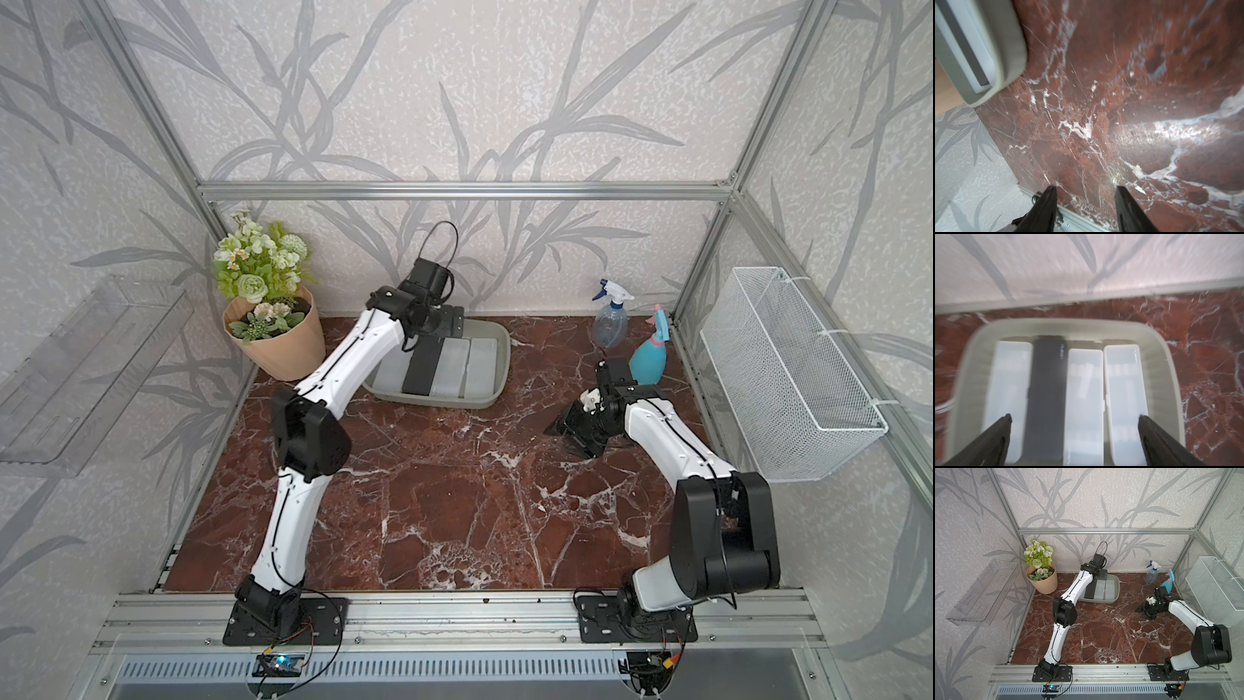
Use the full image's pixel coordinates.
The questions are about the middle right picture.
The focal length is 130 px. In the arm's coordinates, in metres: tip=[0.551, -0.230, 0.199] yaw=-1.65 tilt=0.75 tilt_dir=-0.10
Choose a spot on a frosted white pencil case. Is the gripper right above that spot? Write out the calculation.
Frosted white pencil case: pixel (1009, 384)
Going straight down, the gripper lands at: (1072, 401)
Gap right in the picture ≈ -0.118 m
Gap up in the picture ≈ 0.031 m
Picture right, in the arm's axes = (cos(yaw), sin(yaw)) = (cos(-1.65), sin(-1.65)) = (-0.079, -0.997)
Picture up, in the arm's axes = (-sin(yaw), cos(yaw)) = (0.997, -0.079)
Move = gap right · picture right + gap up · picture up = -0.118 · (-0.079, -0.997) + 0.031 · (0.997, -0.079) = (0.040, 0.115) m
New position = tip + move = (0.551, -0.230) + (0.040, 0.115) = (0.591, -0.115) m
Length of the move = √(0.040² + 0.115²) = 0.122 m
Lined up (within 0.02 m)? 0.122 ≥ 0.02, so no
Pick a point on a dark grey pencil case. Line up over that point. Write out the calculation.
Dark grey pencil case: pixel (1047, 384)
Going straight down, the gripper lands at: (1072, 401)
Gap right in the picture ≈ -0.047 m
Gap up in the picture ≈ 0.030 m
Picture right, in the arm's axes = (cos(yaw), sin(yaw)) = (cos(-1.65), sin(-1.65)) = (-0.079, -0.997)
Picture up, in the arm's axes = (-sin(yaw), cos(yaw)) = (0.997, -0.079)
Move = gap right · picture right + gap up · picture up = -0.047 · (-0.079, -0.997) + 0.030 · (0.997, -0.079) = (0.034, 0.044) m
New position = tip + move = (0.551, -0.230) + (0.034, 0.044) = (0.585, -0.186) m
Length of the move = √(0.034² + 0.044²) = 0.056 m
Already lined up (within 0.02 m)? 0.056 ≥ 0.02, so no
